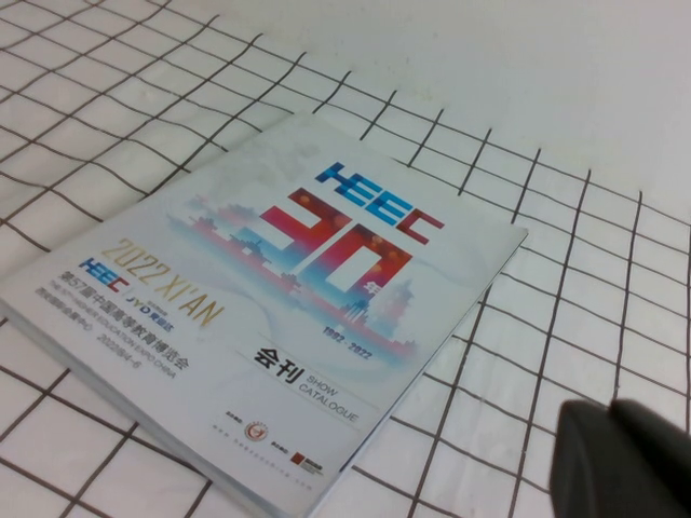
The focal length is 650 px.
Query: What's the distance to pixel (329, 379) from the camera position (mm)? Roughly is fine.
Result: The camera is 365 mm from pixel (329, 379).
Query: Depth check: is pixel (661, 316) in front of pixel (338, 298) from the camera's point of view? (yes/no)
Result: no
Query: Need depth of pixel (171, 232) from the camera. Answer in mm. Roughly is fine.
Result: Roughly 415 mm from the viewpoint.
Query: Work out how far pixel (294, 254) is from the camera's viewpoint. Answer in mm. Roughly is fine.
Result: The camera is 427 mm from pixel (294, 254).
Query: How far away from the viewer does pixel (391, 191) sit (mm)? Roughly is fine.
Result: Looks like 496 mm.
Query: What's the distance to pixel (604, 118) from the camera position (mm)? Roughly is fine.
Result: Close to 557 mm.
